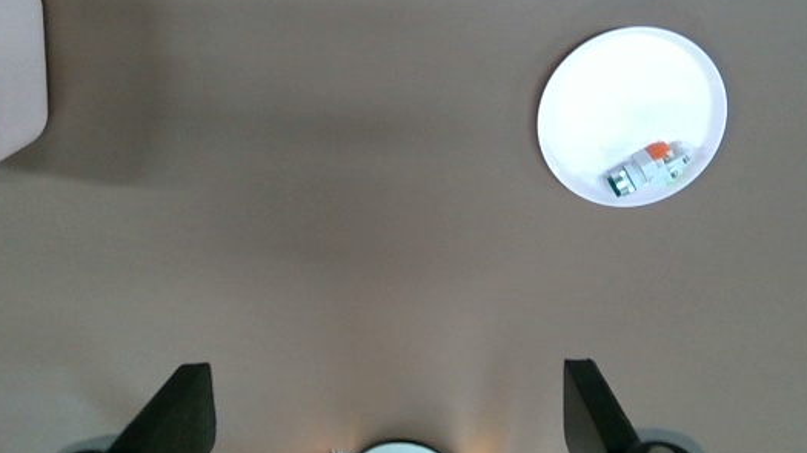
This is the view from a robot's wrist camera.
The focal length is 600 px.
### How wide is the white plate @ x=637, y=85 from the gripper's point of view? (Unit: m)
0.186

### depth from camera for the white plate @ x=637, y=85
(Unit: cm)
59.1

